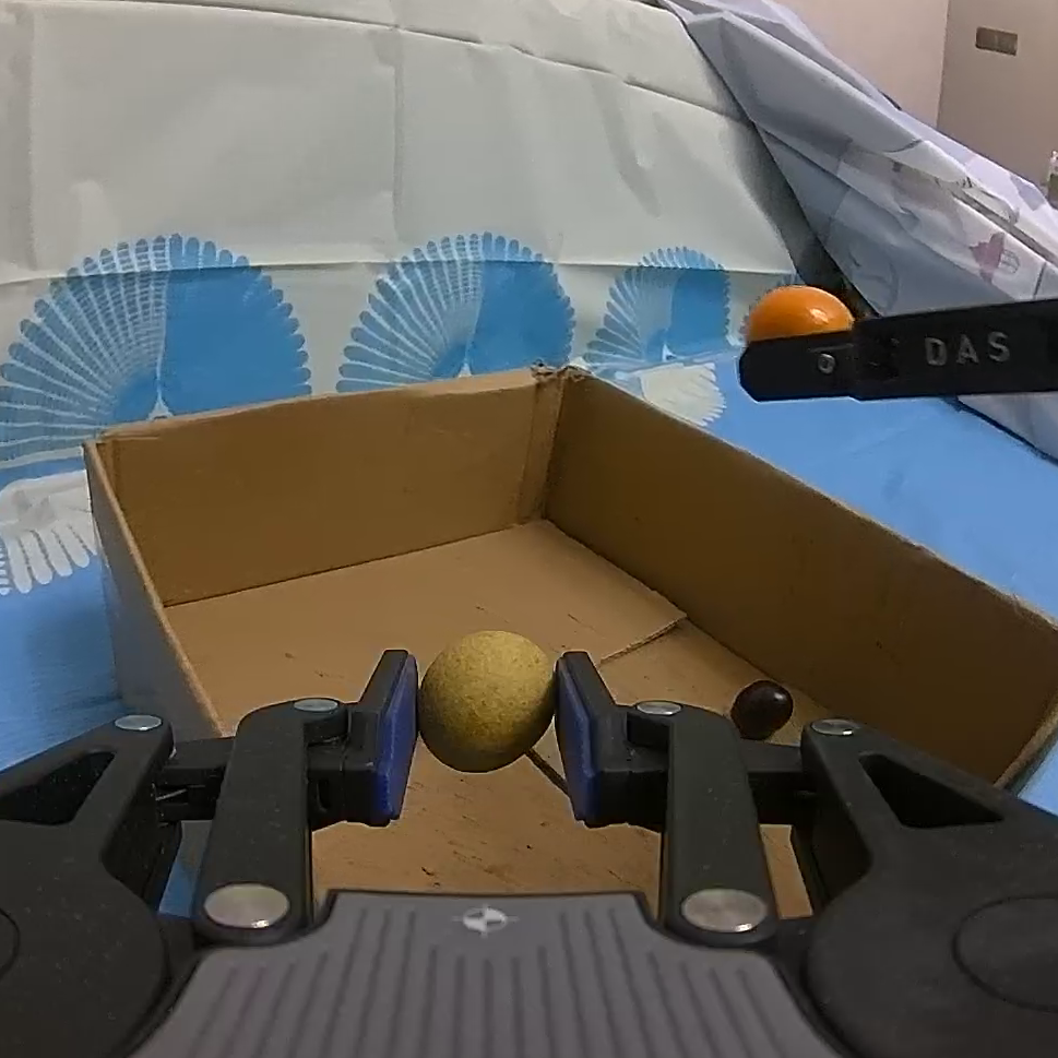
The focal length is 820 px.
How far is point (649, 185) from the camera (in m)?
0.872
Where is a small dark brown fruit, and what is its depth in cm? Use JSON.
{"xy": [764, 702], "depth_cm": 33.8}
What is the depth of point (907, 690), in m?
0.323
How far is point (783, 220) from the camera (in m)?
1.034
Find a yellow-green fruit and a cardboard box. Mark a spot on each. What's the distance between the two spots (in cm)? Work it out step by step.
Yellow-green fruit: at (486, 702), depth ≈ 13.5 cm
Cardboard box: at (273, 545), depth ≈ 41.5 cm
Gap in the image plane ≈ 11.3 cm
Depth gap = 41.5 - 13.5 = 28.0 cm
Total distance = √(gap in the image plane² + depth gap²) = √(11.3² + 28.0²) = 30.2 cm
